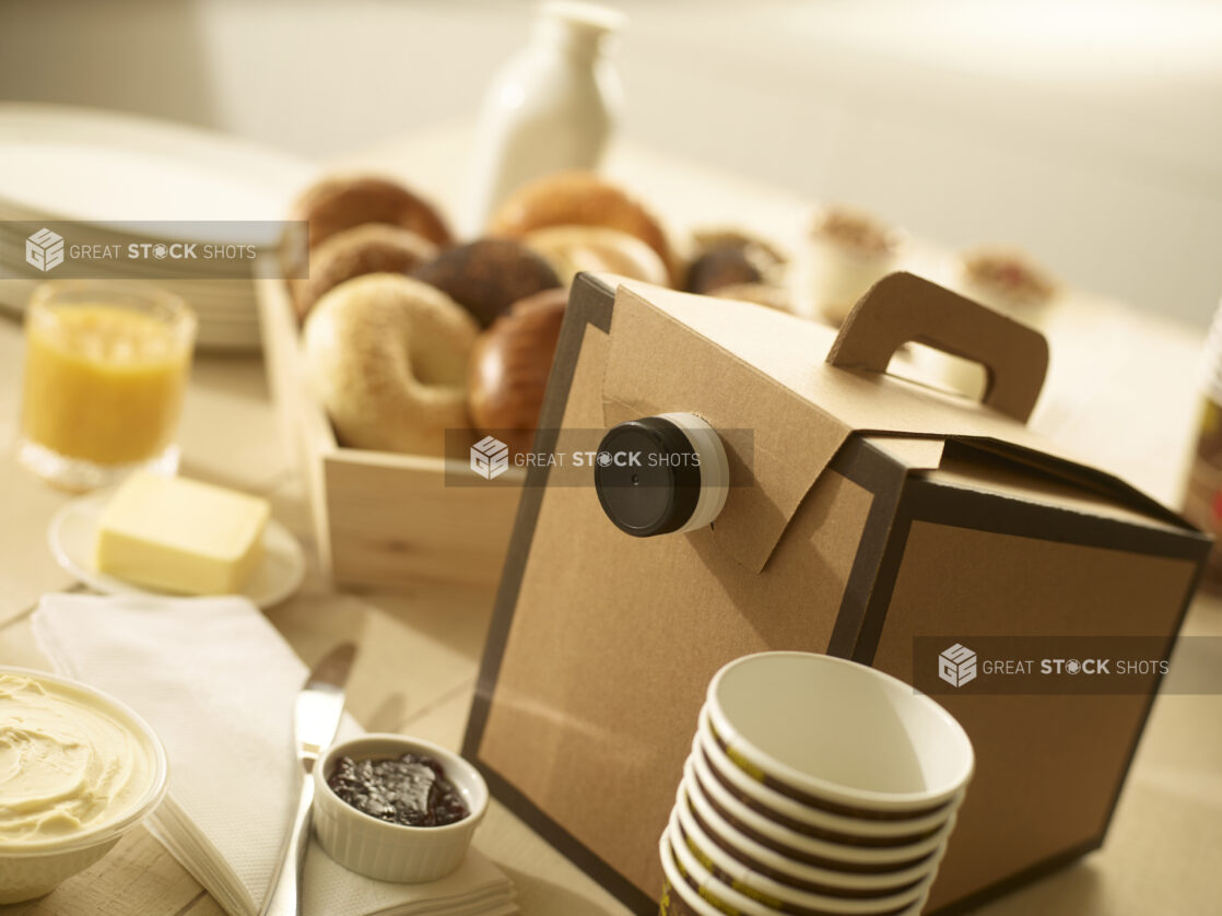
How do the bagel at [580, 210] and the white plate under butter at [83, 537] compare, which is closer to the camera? The white plate under butter
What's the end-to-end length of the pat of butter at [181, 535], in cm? About 8.2cm
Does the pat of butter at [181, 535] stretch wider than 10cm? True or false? False
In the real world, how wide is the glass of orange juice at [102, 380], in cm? About 8.7cm
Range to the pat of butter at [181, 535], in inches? About 35.5in
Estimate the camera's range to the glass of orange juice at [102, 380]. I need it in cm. About 97.1cm
